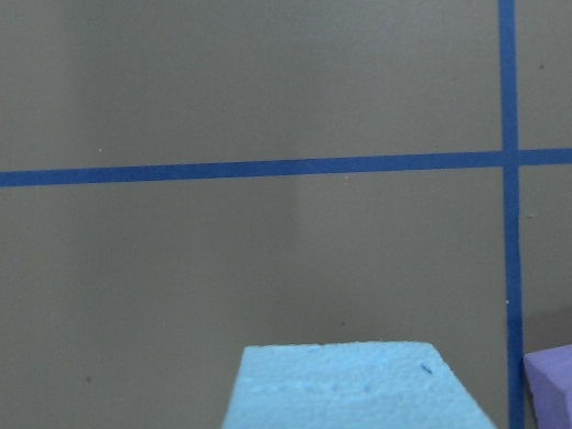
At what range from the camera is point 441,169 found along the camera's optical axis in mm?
323

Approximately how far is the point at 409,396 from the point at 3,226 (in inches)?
12.49

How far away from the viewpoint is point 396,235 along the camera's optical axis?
0.329 m

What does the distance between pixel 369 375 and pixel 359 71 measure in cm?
23.6

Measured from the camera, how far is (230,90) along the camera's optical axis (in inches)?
12.89

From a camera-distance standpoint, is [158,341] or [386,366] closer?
[386,366]

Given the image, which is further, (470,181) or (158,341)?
(158,341)

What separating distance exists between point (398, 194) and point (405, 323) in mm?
85

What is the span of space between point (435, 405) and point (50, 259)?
30.2 cm

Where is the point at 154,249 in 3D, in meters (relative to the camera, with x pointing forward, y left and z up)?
(0.340, 0.087, -0.023)

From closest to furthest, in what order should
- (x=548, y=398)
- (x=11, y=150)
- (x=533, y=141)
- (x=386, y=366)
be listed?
(x=386, y=366) → (x=548, y=398) → (x=533, y=141) → (x=11, y=150)

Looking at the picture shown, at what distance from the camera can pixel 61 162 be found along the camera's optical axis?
0.339 m

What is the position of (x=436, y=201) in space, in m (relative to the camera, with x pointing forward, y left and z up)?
(0.325, -0.097, 0.009)

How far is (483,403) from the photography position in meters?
0.335

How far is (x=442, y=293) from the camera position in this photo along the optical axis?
1.082 ft

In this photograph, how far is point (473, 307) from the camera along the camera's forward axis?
1.080 feet

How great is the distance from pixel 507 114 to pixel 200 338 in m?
0.247

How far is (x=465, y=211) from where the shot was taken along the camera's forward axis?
32.4cm

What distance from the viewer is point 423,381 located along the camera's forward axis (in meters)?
0.122

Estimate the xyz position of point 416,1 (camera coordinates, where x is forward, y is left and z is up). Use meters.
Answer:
(0.315, -0.082, 0.135)

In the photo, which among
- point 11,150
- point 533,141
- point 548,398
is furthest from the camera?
point 11,150

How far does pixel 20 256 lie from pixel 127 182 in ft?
0.291

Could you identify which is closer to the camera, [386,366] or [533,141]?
[386,366]
